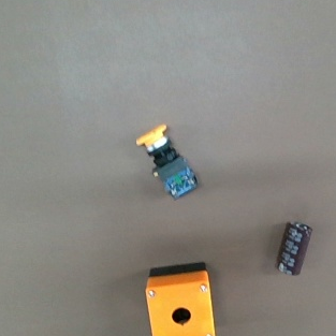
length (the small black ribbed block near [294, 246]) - 6.6 cm
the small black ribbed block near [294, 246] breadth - 3.4 cm
